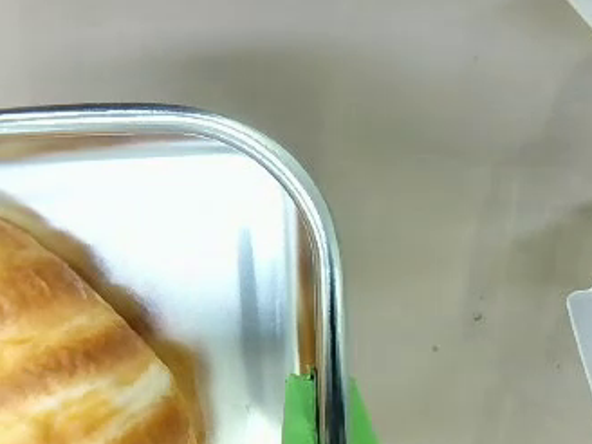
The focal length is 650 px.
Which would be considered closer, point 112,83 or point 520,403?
point 112,83

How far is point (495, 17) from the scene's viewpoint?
0.894 ft

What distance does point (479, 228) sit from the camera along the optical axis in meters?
0.296

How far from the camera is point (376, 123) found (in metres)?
0.287

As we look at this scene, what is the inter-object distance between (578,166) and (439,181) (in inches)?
2.65

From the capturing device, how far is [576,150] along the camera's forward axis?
284 millimetres

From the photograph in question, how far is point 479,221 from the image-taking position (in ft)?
0.968

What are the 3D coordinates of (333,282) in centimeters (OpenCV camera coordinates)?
(0.7, 1.1, 12.3)

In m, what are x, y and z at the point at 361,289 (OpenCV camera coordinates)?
(0.031, 0.032, 0.306)

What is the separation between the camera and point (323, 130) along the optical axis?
29.0 cm

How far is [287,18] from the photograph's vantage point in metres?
0.279

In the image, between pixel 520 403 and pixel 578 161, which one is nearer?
pixel 578 161

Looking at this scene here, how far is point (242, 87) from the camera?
0.943 ft

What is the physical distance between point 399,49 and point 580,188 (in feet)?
0.350

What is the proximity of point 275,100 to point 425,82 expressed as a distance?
6.7 centimetres

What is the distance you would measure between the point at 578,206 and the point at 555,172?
21 millimetres

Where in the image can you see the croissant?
[38,376]
